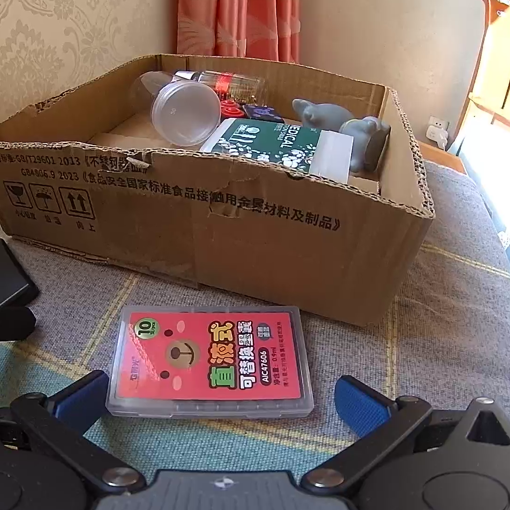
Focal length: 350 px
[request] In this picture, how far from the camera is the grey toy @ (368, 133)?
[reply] 21.5 centimeters.
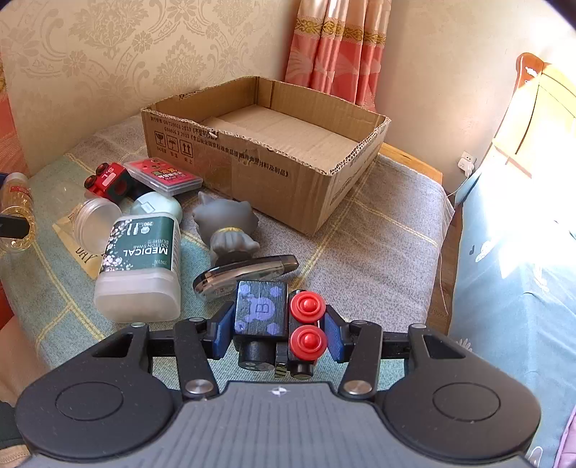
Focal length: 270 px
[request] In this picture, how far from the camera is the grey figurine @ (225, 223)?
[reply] 21.5 centimeters.
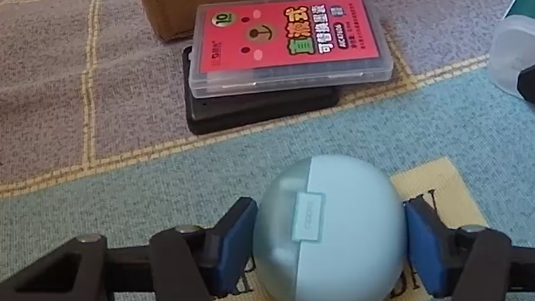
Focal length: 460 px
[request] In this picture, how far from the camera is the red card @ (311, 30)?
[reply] 20.7 centimeters.
